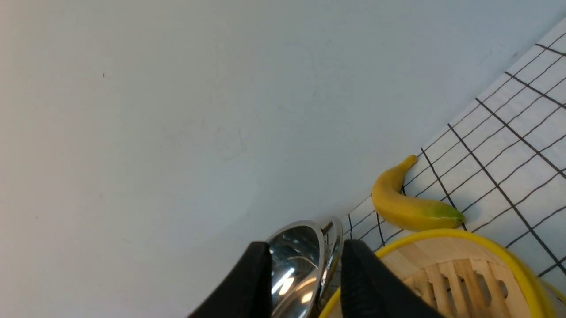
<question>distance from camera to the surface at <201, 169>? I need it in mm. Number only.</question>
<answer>608</answer>
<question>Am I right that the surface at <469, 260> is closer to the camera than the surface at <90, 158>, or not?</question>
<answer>Yes.</answer>
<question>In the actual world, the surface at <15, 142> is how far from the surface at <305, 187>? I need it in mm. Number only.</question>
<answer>436</answer>
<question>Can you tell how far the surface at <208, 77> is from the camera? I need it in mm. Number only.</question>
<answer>557</answer>
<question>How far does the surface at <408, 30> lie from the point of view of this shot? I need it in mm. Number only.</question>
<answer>520</answer>
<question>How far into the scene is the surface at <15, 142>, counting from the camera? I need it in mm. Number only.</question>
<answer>596</answer>
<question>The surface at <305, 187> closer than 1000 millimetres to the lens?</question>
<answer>Yes.</answer>
